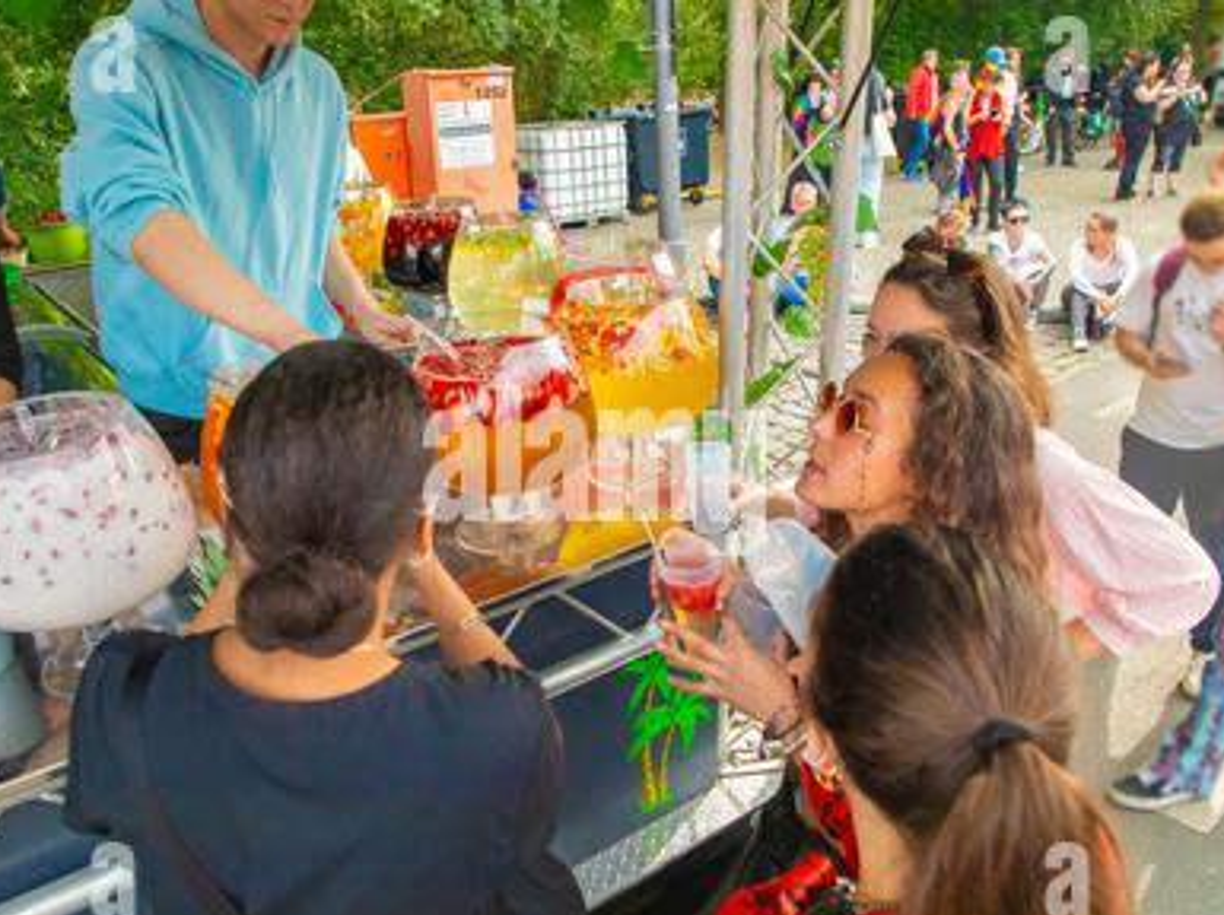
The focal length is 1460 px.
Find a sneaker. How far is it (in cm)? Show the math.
Position in the image: (1146, 795)
Edge pixels: (1107, 792), (1190, 799)
Span in the image = √((1190 - 1107)² + (799 - 792)²) = 83 px
Real span ≈ 22.6 cm
Depth = focal length · real span / span in the image = 1460 · 22.6 / 83 = 397.5 cm
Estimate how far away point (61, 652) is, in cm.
235.9
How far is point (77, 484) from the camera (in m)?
1.99
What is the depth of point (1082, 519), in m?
2.68
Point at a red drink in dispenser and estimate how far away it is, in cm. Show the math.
Position in the image: (503, 411)
Edge pixels: (414, 366), (583, 452)
Span in the image = √((583 - 414)² + (452 - 366)²) = 190 px
Real span ≈ 30.1 cm
Depth = focal length · real span / span in the image = 1460 · 30.1 / 190 = 231.3 cm
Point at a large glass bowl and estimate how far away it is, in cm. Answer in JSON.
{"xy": [58, 513], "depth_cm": 198.1}
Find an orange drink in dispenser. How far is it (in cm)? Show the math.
Position in the image: (637, 347)
Edge pixels: (580, 274), (691, 420)
Span in the image = √((691 - 580)² + (420 - 274)²) = 183 px
Real span ≈ 33.2 cm
Depth = focal length · real span / span in the image = 1460 · 33.2 / 183 = 264.9 cm
